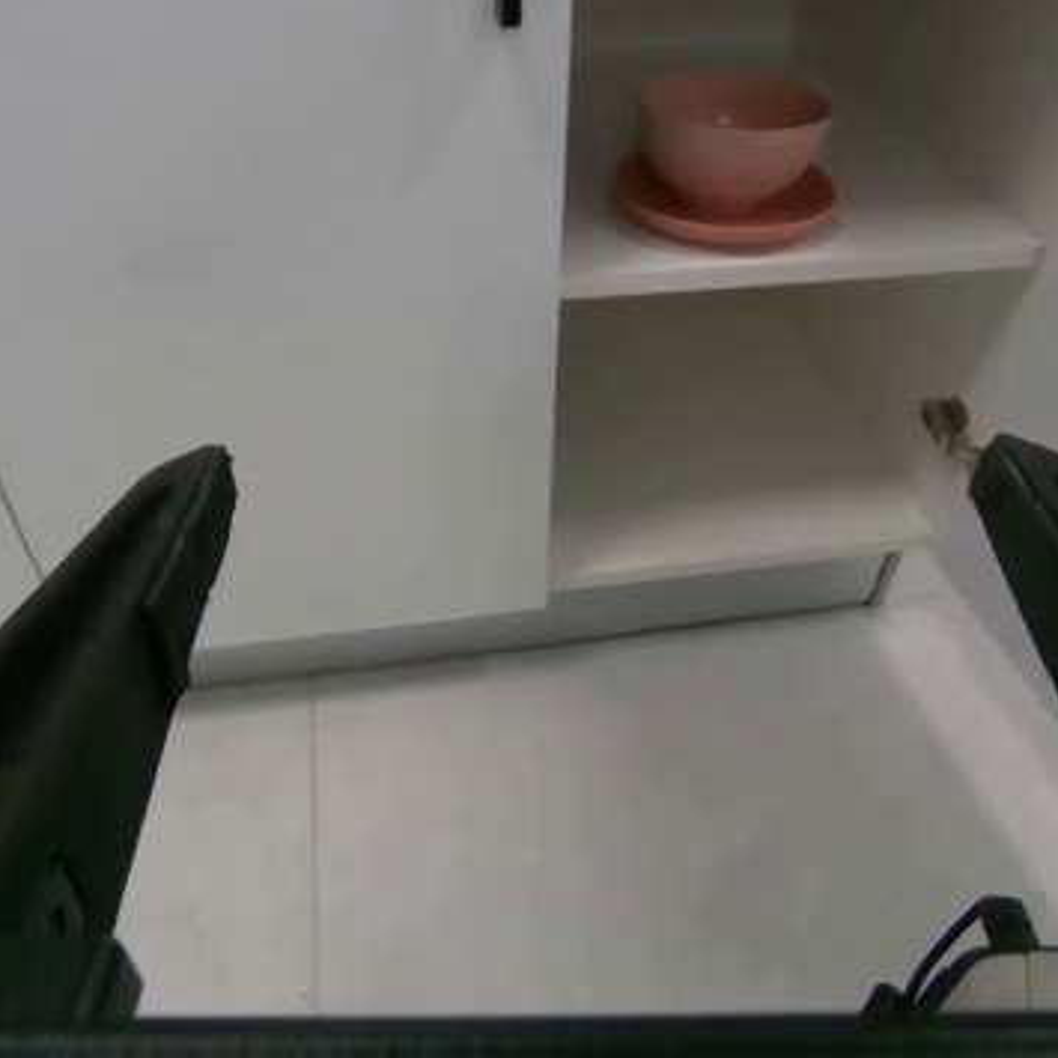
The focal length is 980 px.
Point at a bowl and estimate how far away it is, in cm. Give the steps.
Location: (728, 150)
Opposite edges: (642, 140), (821, 140)
Size in pixels = 821 - 642 = 179 px
Physical size: about 12.2 cm
Depth = focal length * physical size / size in pixels = 980 * 12.2 / 179 = 66.8 cm
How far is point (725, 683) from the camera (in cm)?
87.4
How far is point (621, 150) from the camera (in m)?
0.793
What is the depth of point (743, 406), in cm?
95.9
